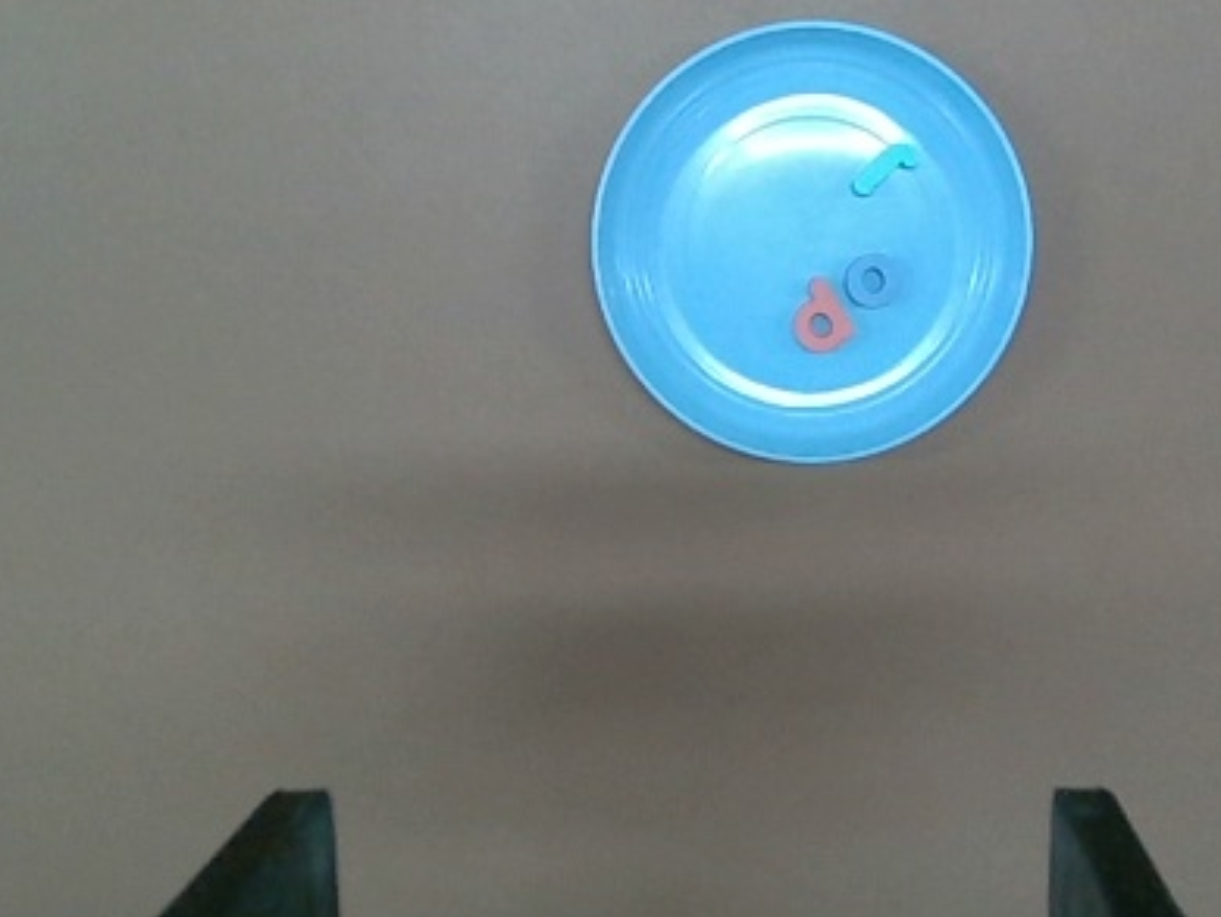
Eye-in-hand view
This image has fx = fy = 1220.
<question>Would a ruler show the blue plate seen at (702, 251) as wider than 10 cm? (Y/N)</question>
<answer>Y</answer>
